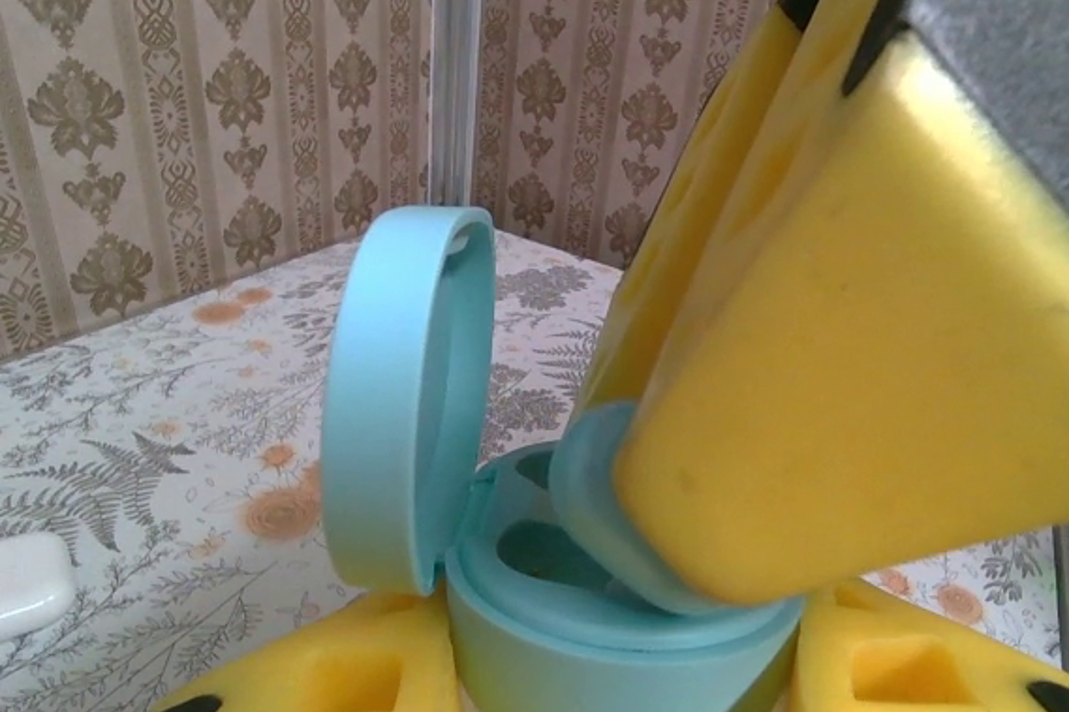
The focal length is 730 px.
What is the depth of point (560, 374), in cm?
61.1
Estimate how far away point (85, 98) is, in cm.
55.1
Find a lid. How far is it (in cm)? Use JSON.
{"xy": [410, 348], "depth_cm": 5.9}
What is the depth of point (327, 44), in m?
0.73
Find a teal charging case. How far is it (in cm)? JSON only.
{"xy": [624, 677], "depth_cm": 6.3}
